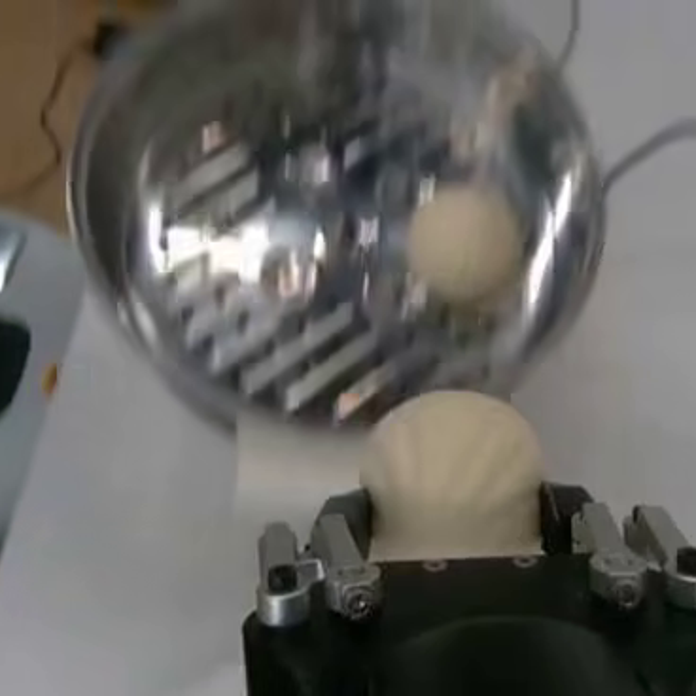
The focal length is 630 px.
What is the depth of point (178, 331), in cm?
37.5
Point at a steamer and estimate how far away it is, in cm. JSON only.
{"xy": [335, 227], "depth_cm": 41.2}
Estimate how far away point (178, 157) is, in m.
0.41
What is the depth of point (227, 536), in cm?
49.0
